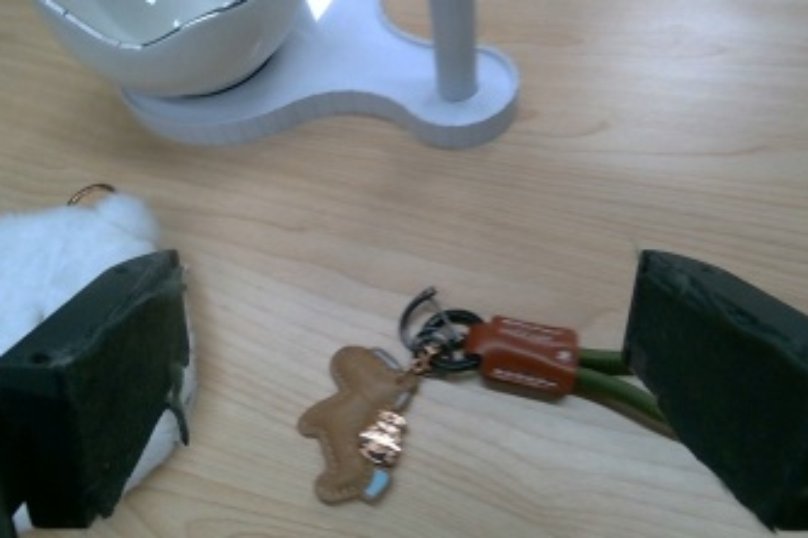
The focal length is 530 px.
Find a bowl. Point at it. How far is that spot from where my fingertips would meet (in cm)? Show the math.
Where the fingertips would meet: pixel (404, 287), depth ~ 11.2 cm
Bowl: pixel (120, 10), depth ~ 30.0 cm
Forward = object depth - fingertip depth = 30.0 - 11.2 = 18.8 cm
Right of the fingertips ~ -14.7 cm
Down from the fingertips ~ -14.5 cm
Total distance = sqrt(forward**2 + right**2 + down**2) = sqrt(18.8**2 + (-14.7)**2 + (-14.5)**2) = 27.9 cm
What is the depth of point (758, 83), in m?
0.244
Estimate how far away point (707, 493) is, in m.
0.166
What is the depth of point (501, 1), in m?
0.308
